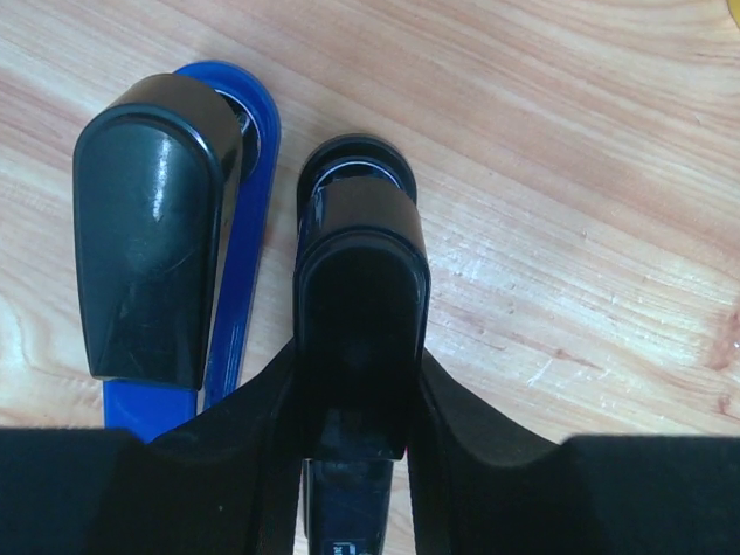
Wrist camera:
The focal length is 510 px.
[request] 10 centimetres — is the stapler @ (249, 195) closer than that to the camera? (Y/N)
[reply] N
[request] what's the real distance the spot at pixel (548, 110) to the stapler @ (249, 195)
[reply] about 9.6 centimetres
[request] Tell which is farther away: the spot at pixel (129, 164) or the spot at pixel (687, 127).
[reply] the spot at pixel (687, 127)
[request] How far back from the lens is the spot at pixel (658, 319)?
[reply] about 18.6 centimetres
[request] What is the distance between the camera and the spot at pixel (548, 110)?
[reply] about 15.8 centimetres
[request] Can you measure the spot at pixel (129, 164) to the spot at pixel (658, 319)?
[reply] about 18.2 centimetres
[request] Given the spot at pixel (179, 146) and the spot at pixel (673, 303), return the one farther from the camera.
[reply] the spot at pixel (673, 303)
